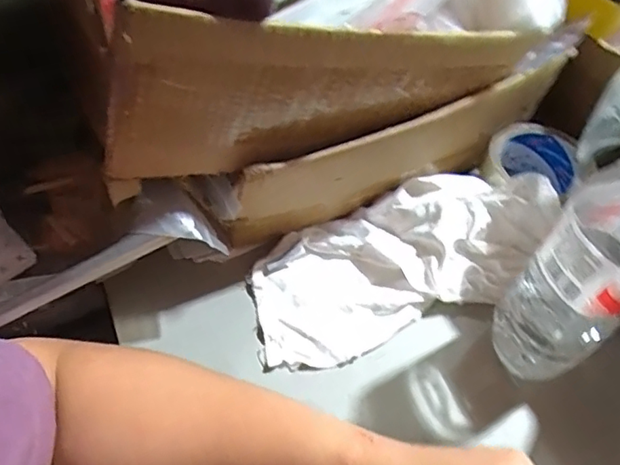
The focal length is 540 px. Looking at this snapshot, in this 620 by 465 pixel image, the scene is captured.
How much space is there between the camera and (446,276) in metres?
0.434

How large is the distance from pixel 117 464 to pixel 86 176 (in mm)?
209

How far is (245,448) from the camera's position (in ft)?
0.949

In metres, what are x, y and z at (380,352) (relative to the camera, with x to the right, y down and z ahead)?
(0.053, 0.091, 0.412)

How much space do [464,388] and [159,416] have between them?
8.71 inches

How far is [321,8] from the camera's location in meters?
0.362

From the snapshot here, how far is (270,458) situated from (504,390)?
0.651 feet

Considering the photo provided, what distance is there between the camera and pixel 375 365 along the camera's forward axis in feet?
1.334

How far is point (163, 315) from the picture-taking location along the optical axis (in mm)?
420

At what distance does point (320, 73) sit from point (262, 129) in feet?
0.167

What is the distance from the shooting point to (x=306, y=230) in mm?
455

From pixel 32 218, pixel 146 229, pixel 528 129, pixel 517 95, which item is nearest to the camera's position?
pixel 146 229

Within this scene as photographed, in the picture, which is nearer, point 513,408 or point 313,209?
point 513,408

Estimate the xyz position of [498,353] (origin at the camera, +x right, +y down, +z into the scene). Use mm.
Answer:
(145, 93, 418)

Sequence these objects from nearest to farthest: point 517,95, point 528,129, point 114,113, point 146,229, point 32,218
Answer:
point 114,113 < point 146,229 < point 32,218 < point 517,95 < point 528,129

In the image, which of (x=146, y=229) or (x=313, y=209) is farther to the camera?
(x=313, y=209)

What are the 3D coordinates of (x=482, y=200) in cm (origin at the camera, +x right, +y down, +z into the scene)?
(14.1, -2.6, 44.3)

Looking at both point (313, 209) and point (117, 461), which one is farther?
point (313, 209)

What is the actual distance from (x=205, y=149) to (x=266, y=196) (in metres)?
0.067

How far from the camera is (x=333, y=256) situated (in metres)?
0.453

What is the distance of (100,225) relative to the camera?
39.1 centimetres

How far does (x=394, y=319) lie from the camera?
42.6 centimetres
